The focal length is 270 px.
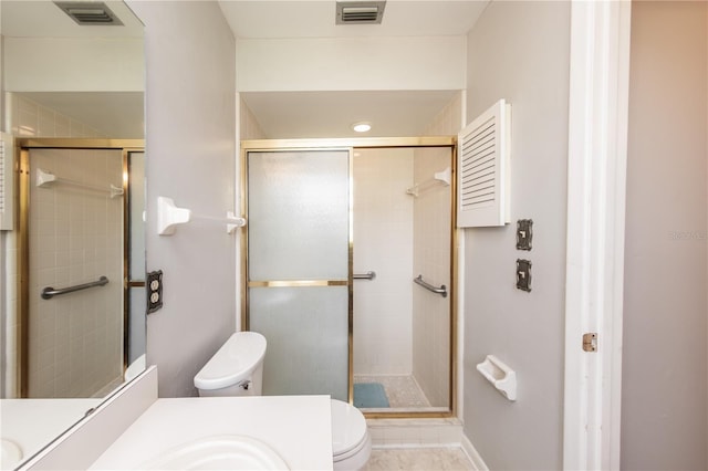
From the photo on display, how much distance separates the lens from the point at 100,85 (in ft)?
2.40

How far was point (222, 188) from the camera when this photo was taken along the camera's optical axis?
1.46m

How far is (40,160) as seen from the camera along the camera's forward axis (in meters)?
0.54

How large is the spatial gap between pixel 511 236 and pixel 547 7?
85 centimetres

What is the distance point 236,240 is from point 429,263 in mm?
1455

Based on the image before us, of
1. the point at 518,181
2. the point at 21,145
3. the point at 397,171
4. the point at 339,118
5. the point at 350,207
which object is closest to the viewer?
the point at 21,145

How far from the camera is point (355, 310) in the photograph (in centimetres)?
265

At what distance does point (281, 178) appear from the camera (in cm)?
173

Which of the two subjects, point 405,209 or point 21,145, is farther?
point 405,209

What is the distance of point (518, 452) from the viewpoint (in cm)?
114

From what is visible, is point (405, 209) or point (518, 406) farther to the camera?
point (405, 209)

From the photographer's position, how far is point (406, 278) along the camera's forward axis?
2.64m

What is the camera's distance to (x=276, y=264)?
1722 mm

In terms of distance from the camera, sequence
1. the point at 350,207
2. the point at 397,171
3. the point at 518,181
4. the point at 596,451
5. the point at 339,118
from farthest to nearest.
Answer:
the point at 397,171, the point at 339,118, the point at 350,207, the point at 518,181, the point at 596,451

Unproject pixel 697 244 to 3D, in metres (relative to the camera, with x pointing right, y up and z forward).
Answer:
(1.16, -0.03, 0.91)

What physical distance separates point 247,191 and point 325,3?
1.10 m

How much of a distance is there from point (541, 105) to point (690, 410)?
119cm

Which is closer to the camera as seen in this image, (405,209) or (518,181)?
(518,181)

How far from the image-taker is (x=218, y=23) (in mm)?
1392

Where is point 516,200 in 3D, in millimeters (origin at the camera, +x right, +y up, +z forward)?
(686, 147, 1142)

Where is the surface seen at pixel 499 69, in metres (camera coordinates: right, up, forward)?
(0.69, 0.79, 1.28)

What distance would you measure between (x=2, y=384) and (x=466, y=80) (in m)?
2.14

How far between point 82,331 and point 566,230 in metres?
1.41
